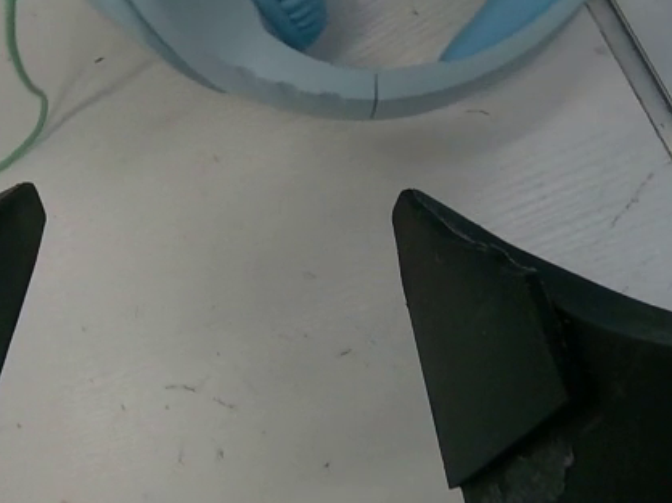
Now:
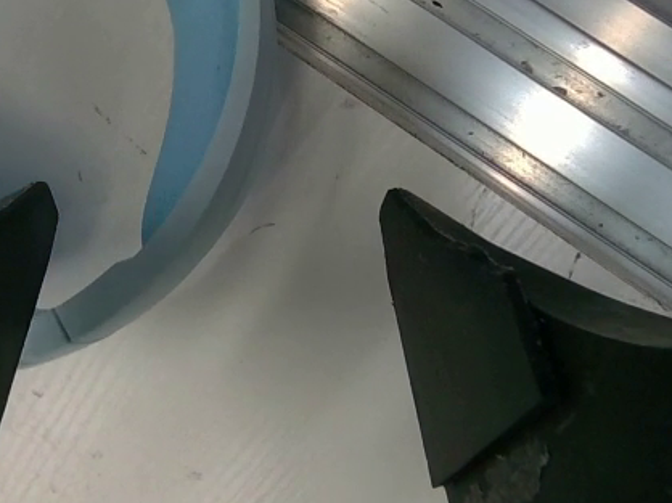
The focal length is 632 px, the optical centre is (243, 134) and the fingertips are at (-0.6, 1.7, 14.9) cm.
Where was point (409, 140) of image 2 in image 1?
[630, 101]
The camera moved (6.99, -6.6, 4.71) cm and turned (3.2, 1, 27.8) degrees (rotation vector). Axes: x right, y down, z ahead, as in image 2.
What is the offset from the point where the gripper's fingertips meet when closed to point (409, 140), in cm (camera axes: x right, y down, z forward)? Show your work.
Same point in image 1: (630, 101)
Lens distortion: small
Without the rotation = (630, 101) rotated by (-3.2, -1, -27.8) degrees = (562, -36)
Parallax in y = -36 - 140 = -176 px
Pixels from centre = -36 - 134 = -170 px
Depth = (focal length * move down - pixels from centre * move ahead) / parallax = (632 * (-6.6) - (-170) * 4.71) / (-176) = (-4171.2 - (-800.7)) / (-176) = -3370.5 / (-176) = 19.2 cm
Right of the camera = (x - centre x) * depth / focal length = (409 - 243) * 19.2 / 632 = 5.0 cm
Down from the camera = (y - centre y) * depth / focal length = (140 - 134) * 19.2 / 632 = 0.2 cm
Offset = (right, down, depth) - fingertips = (5.0, 0.2, 19.2) - (-0.6, 1.7, 14.9) = (5.6, -1.5, 4.3) cm
Would the fingertips close on that exact spot? no
